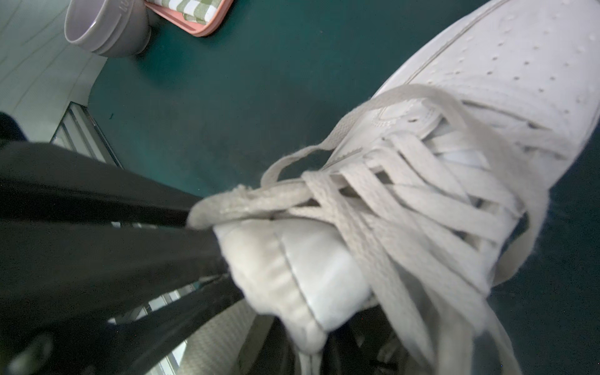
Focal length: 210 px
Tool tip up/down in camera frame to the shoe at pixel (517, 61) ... Up.
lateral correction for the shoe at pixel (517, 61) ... Right.
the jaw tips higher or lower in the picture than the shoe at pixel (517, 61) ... Lower.
